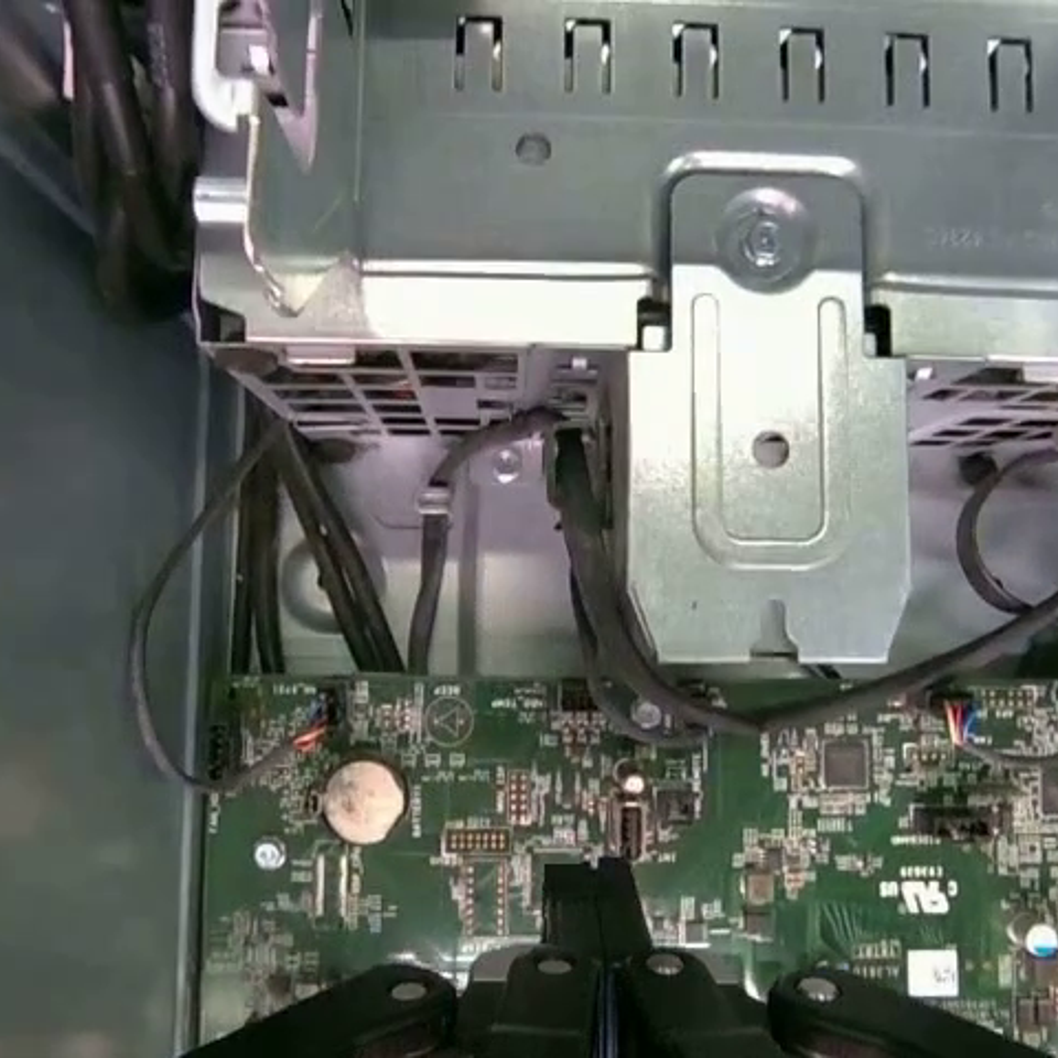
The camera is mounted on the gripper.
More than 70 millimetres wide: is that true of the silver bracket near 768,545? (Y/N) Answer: N
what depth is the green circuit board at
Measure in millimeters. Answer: 224 millimetres.
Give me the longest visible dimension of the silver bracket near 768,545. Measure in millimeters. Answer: My estimate is 86 millimetres.
